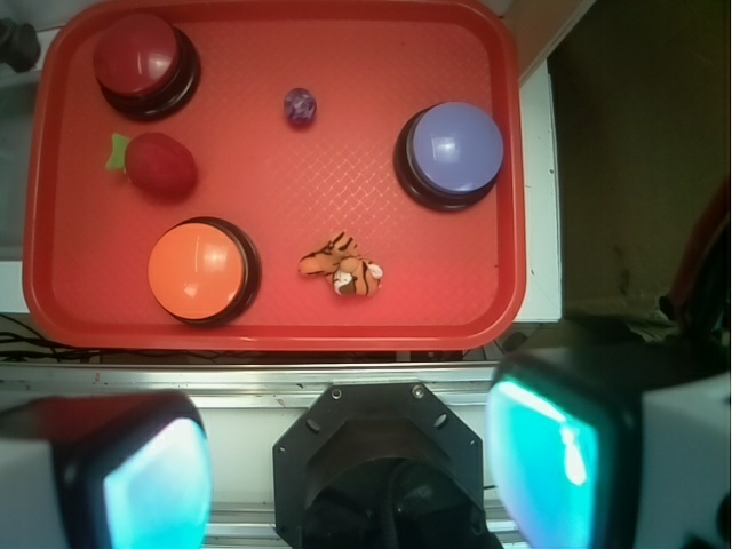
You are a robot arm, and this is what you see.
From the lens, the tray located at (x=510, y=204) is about 30 centimetres away.
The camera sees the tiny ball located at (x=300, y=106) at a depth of 29 centimetres.
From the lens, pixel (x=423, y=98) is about 31 centimetres away.
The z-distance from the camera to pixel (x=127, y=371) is 30 centimetres.
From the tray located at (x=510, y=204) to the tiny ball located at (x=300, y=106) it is 18 centimetres.
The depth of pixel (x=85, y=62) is 31 centimetres.
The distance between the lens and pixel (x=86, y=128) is 31 centimetres.
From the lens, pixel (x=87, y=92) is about 31 centimetres away.
